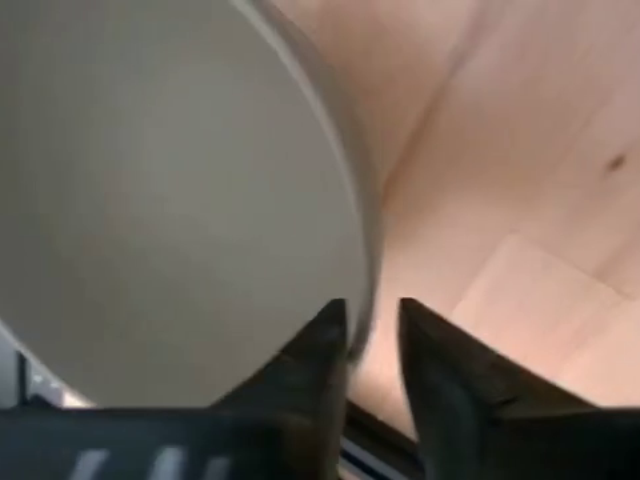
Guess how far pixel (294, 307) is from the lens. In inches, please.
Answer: 5.9 inches or so.
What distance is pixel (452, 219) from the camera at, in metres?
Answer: Approximately 0.149 metres.
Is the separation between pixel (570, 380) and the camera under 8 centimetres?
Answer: no
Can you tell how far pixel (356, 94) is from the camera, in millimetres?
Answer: About 145 millimetres.
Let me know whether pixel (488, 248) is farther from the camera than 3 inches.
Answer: yes
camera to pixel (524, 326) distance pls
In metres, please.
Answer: That's 0.153 metres.
